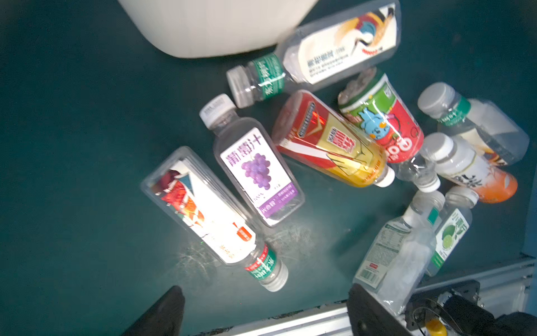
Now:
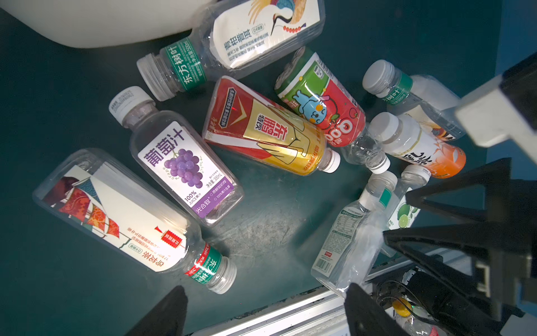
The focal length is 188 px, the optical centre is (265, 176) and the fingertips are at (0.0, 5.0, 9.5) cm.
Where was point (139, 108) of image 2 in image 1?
[226, 113]
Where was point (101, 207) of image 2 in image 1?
[194, 199]
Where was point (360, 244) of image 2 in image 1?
[408, 259]
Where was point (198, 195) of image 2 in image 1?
[265, 196]
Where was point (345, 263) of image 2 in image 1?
[392, 276]
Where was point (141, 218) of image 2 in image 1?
[223, 213]
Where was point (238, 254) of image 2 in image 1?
[285, 256]
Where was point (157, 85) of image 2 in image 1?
[243, 94]
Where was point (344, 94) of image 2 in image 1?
[407, 114]
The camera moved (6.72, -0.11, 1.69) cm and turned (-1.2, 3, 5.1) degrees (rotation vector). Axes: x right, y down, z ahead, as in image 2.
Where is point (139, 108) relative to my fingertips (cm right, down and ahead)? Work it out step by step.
In image 1: (226, 113)
Lens distortion: small
Without the rotation = (226, 113) rotated by (1.2, -3, -5.1) degrees = (210, 112)
Disparity in x = 210 - 139 = 71 px
Pixels from centre = 210 - 265 = -55 px
Depth = (focal length * move right - pixels from centre * move ahead) / disparity = (188 * 6.72 - (-55) * 1.69) / 71 = (1263.36 - (-92.95)) / 71 = 1356.31 / 71 = 19.1 cm
Right of the camera ≈ -12.8 cm
Down from the camera ≈ -6.5 cm
From the fingertips = (right, down, depth) - fingertips = (-12.8, -6.5, 19.1) - (0.0, 5.0, 9.5) = (-12.8, -11.5, 9.6) cm
Between the fingers? no
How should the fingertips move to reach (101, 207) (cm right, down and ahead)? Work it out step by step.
In image 1: (194, 199)
Lens distortion: small
Without the rotation = (194, 199) rotated by (1.2, -3, -5.1) degrees = (185, 202)
Disparity in x = 185 - 101 = 84 px
Pixels from centre = 185 - 265 = -80 px
Depth = (focal length * move right - pixels from centre * move ahead) / disparity = (188 * 6.72 - (-80) * 1.69) / 84 = (1263.36 - (-135.2)) / 84 = 1398.56 / 84 = 16.6 cm
Right of the camera ≈ -14.5 cm
Down from the camera ≈ 2.5 cm
From the fingertips = (right, down, depth) - fingertips = (-14.5, 2.5, 16.6) - (0.0, 5.0, 9.5) = (-14.5, -2.5, 7.1) cm
Between the fingers? no
